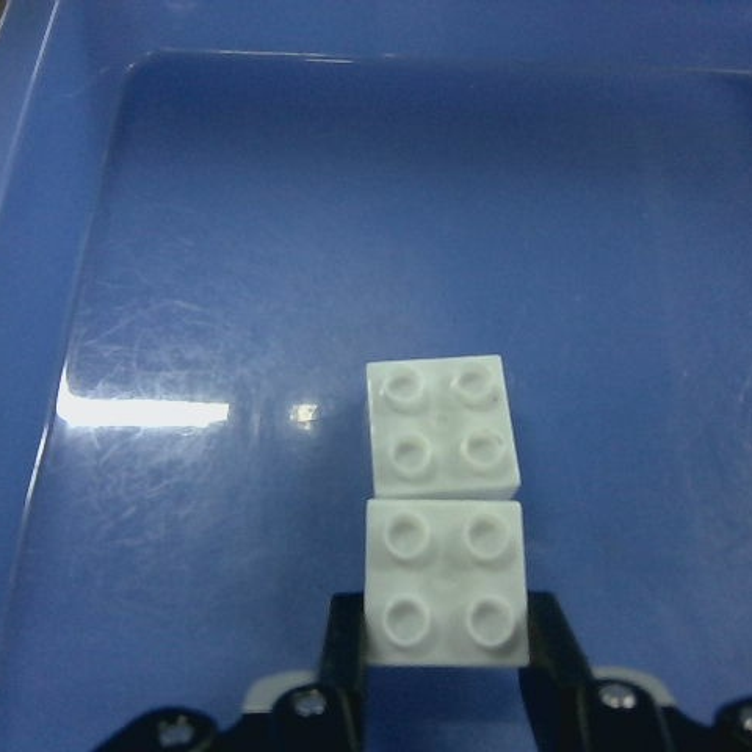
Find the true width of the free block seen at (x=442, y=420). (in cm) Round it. 3 centimetres
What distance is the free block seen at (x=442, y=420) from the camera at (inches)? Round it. 6 inches
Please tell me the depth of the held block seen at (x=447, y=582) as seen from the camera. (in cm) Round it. 14 centimetres
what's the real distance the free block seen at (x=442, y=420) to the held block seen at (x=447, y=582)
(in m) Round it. 0.04 metres
